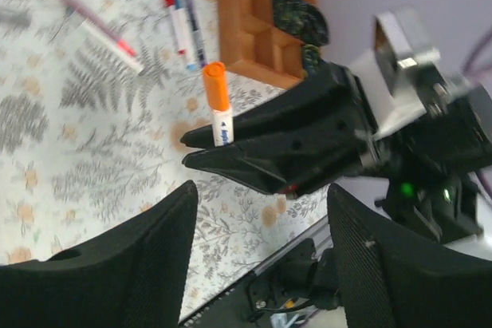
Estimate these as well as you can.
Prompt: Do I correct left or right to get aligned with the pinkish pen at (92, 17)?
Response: left

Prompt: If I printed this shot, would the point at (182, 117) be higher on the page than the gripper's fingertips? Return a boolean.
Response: true

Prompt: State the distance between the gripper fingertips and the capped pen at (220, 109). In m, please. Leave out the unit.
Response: 0.069

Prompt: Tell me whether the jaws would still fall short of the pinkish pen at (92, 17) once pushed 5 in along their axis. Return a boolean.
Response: true

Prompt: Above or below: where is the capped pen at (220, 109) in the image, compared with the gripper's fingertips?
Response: above

